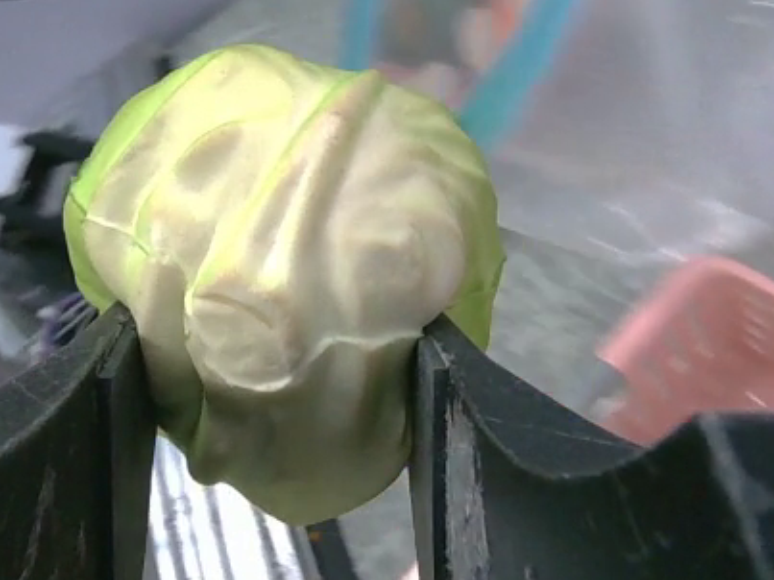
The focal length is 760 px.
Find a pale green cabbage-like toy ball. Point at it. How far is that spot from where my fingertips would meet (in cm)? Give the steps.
Where the fingertips would meet: at (306, 303), depth ≈ 14.9 cm
Pale green cabbage-like toy ball: at (289, 242), depth ≈ 11.1 cm
Ahead = object depth - fingertip depth = 11.1 - 14.9 = -3.8 cm
Right of the fingertips ≈ -0.2 cm
Down from the fingertips ≈ -1.3 cm
Total distance = √(ahead² + right² + down²) = √((-3.8)² + (-0.2)² + (-1.3)²) = 4.0 cm
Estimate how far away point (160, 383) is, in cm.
12.0
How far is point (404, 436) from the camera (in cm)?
12.7
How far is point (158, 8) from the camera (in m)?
0.742
